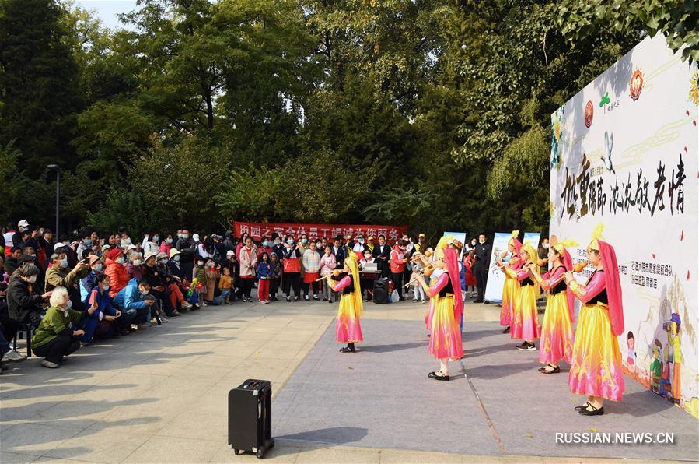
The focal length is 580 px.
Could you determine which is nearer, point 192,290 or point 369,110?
point 192,290

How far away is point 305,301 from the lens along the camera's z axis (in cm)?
1689

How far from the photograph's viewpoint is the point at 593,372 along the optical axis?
671 cm

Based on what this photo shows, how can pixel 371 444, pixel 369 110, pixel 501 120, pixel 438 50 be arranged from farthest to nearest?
1. pixel 438 50
2. pixel 369 110
3. pixel 501 120
4. pixel 371 444

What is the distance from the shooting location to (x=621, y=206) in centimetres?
882

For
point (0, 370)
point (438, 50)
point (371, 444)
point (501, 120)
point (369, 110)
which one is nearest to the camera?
point (371, 444)

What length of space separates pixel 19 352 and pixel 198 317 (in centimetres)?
461

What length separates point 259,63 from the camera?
2992cm

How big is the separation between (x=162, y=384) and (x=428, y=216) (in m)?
17.1

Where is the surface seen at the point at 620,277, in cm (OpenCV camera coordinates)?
(410, 69, 879)

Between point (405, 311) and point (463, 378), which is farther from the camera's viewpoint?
point (405, 311)

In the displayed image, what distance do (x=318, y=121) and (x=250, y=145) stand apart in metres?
3.43

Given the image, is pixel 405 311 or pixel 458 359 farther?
pixel 405 311

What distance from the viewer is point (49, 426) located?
20.1 feet

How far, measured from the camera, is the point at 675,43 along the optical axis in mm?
5473

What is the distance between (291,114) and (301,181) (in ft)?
24.0

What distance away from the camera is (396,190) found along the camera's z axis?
24.6 m

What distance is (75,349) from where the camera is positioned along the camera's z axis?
29.5 ft

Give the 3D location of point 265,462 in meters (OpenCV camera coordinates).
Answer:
(-0.77, 2.11, 5.33)

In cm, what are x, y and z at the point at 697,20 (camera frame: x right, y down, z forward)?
(323, -196, 542)

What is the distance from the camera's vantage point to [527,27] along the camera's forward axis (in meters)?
12.3

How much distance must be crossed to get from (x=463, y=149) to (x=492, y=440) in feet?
32.8

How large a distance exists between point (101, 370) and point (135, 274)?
3.79 meters
